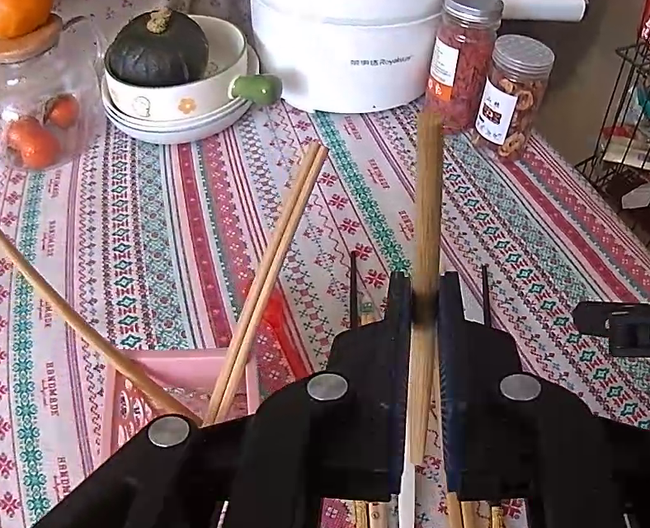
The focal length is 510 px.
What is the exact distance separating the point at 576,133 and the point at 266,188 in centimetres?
86.4

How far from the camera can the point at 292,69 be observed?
1.596 ft

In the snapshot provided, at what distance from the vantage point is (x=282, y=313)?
376 mm

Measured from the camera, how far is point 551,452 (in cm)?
6.6

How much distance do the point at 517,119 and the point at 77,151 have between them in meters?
0.447

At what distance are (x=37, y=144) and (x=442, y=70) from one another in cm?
41.8

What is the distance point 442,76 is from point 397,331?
429 mm

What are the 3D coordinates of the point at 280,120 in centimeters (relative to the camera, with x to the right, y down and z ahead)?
(-4.9, -14.8, 52.1)

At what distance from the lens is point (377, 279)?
1.312 feet

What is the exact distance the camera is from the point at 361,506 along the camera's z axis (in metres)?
0.283

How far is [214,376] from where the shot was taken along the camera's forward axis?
9.82 inches

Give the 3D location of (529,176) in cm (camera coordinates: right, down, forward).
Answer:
(20.3, -8.4, 47.4)

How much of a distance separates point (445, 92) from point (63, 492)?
0.483 m

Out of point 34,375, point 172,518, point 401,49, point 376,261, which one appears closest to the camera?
point 172,518

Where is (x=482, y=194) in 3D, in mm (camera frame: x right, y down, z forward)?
(148, -64, 458)

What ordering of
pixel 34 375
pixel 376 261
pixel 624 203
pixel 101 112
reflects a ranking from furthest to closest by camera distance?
pixel 624 203 → pixel 101 112 → pixel 376 261 → pixel 34 375

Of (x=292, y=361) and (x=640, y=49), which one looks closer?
(x=292, y=361)

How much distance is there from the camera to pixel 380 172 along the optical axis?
18.67 inches

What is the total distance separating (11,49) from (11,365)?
27.1 cm

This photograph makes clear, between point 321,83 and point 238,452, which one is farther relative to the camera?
point 321,83

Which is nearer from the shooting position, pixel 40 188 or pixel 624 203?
pixel 40 188

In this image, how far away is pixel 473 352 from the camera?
9.1 cm

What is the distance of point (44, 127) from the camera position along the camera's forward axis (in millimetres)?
460
